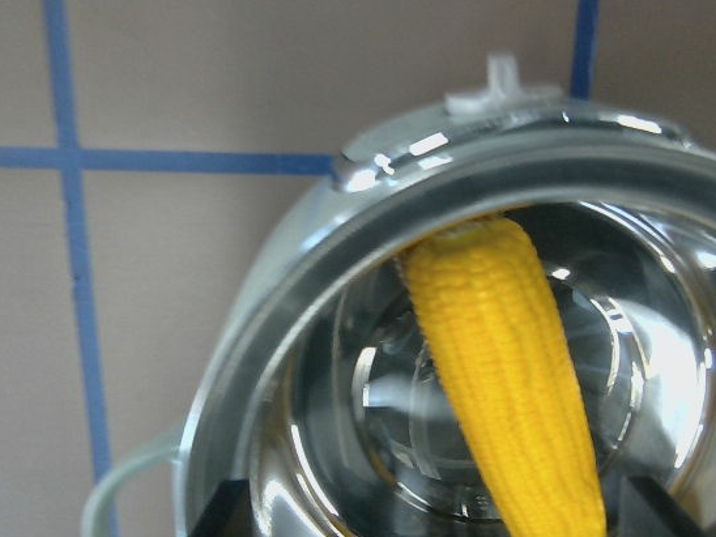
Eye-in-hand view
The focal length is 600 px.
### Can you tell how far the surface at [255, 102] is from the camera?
approximately 278 millimetres

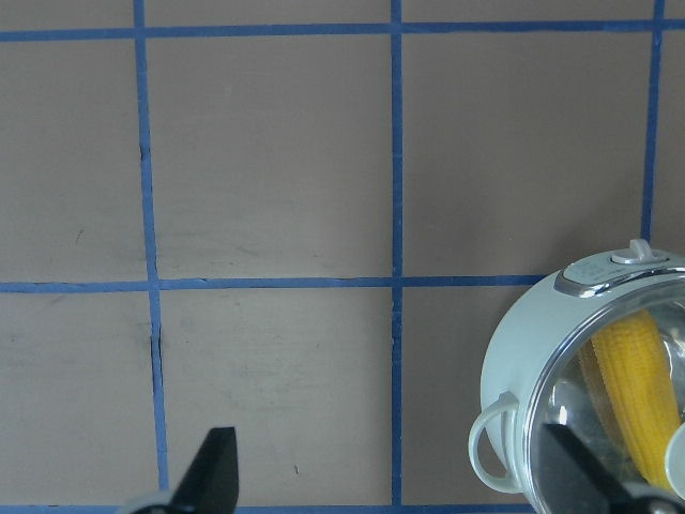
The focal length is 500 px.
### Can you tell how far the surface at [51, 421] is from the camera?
approximately 506 millimetres

